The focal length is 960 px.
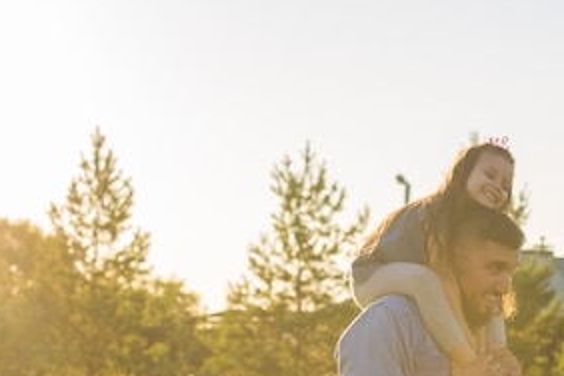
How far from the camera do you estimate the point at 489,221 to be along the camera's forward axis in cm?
312

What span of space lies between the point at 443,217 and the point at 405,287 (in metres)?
0.34

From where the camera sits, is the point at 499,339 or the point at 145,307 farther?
the point at 145,307

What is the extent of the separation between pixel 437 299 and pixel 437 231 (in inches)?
11.4

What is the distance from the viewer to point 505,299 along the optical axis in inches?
136

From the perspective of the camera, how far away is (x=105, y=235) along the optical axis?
3337 cm

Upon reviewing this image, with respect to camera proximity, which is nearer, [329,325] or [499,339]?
[499,339]

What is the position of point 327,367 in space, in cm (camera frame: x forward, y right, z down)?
(3517, 167, 666)

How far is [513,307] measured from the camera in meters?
3.59

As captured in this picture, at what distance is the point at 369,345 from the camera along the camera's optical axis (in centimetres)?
294

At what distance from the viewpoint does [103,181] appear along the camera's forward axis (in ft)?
110

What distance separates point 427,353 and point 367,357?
0.78 feet

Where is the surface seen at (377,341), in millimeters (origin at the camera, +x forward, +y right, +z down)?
(2936, 295, 475)

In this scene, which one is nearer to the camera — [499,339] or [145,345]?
[499,339]

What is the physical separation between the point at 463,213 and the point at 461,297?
0.29 meters

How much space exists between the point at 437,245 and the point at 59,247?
3122 centimetres

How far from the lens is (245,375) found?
3603 centimetres

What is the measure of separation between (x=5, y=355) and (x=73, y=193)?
393 inches

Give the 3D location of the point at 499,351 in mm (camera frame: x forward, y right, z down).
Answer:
(3113, 720, 540)

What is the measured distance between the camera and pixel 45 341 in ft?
90.1

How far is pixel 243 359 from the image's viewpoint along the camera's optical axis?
35.9 metres
